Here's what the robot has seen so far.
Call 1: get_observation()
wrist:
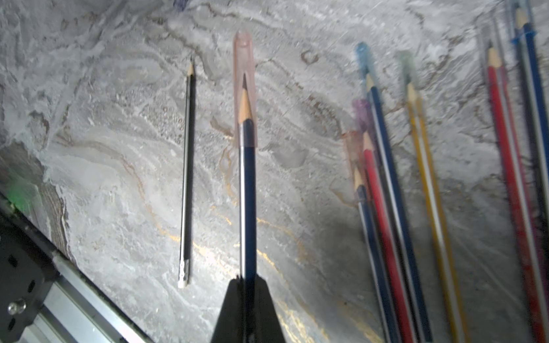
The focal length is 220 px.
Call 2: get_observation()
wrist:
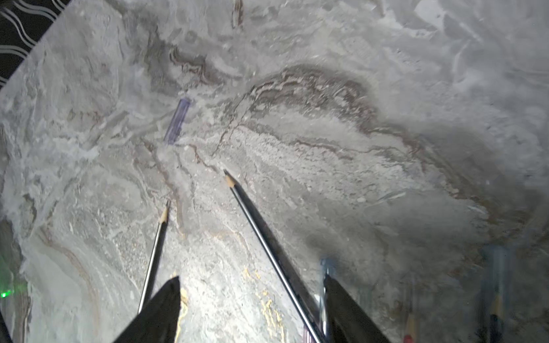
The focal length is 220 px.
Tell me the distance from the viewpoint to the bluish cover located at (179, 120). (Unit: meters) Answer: The bluish cover located at (179, 120) has a depth from the camera of 0.227 metres.
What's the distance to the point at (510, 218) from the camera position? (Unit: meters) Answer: The camera depth at the point at (510, 218) is 0.162 metres.
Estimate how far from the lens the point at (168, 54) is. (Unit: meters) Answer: The point at (168, 54) lies at roughly 0.253 metres from the camera.
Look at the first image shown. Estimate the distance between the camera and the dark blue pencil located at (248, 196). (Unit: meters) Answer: The z-distance from the camera to the dark blue pencil located at (248, 196) is 0.090 metres.
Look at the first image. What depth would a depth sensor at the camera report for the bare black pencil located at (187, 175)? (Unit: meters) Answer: The bare black pencil located at (187, 175) is at a depth of 0.179 metres.
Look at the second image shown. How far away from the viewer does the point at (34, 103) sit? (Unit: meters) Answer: The point at (34, 103) lies at roughly 0.282 metres from the camera.
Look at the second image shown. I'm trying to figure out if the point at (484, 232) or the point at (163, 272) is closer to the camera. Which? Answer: Of the point at (484, 232) and the point at (163, 272), the one in front from the camera's view is the point at (484, 232).
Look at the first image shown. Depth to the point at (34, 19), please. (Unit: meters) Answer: The depth of the point at (34, 19) is 0.255 metres.
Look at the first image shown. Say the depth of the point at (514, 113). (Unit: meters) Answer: Looking through the camera, the point at (514, 113) is about 0.156 metres away.
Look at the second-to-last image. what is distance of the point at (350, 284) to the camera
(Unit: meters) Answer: The distance between the lens and the point at (350, 284) is 0.154 metres.
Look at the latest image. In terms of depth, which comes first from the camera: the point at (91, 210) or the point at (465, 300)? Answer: Of the two, the point at (91, 210) and the point at (465, 300), the one nearest the camera is the point at (465, 300).
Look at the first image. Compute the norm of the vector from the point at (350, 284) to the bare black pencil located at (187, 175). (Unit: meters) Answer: The straight-line distance between the point at (350, 284) and the bare black pencil located at (187, 175) is 0.143 metres.
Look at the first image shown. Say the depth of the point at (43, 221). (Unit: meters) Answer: The photo places the point at (43, 221) at a depth of 0.203 metres.
